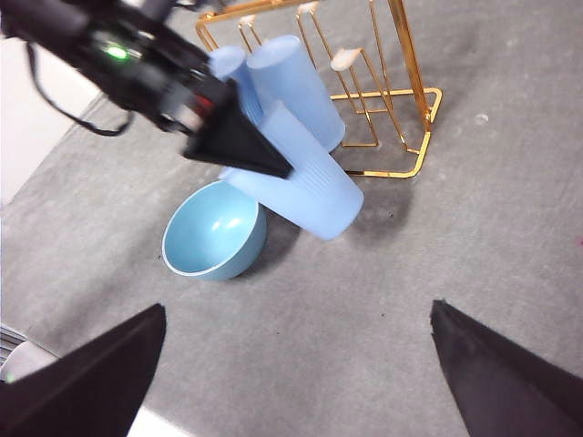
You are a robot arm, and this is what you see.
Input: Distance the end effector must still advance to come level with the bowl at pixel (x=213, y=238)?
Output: It's 334 millimeters.
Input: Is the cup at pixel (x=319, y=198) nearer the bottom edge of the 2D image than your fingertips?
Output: Nope.
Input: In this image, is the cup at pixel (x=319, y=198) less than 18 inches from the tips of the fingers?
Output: yep
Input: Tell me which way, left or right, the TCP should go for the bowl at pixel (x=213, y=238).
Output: From what I can see, left.
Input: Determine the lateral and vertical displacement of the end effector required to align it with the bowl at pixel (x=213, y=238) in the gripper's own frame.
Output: Go 100 millimeters to the left and 125 millimeters down.
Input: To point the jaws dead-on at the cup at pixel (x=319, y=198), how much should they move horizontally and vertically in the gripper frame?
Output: To center the cup at pixel (x=319, y=198) on the tool axis, the gripper moves 15 millimeters to the right and 27 millimeters down.
